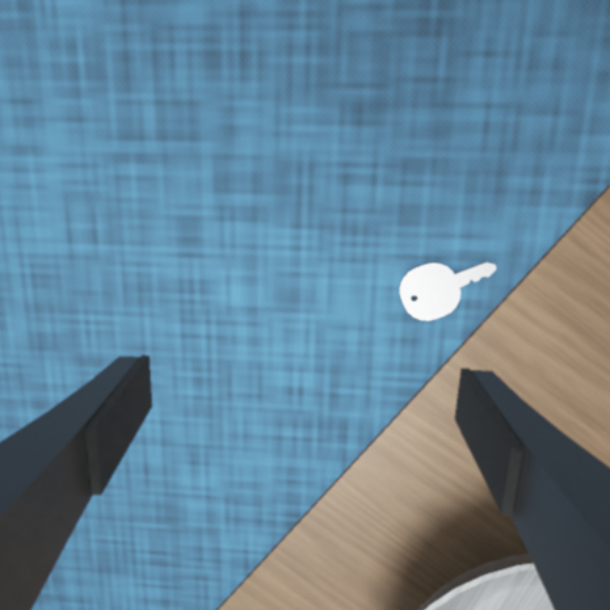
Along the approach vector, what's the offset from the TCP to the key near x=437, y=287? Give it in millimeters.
98
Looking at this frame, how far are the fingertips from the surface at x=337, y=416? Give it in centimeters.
12.6
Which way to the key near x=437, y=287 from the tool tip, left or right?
right
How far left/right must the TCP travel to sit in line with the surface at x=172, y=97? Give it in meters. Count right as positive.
-0.061
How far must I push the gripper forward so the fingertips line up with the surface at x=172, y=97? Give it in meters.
0.108
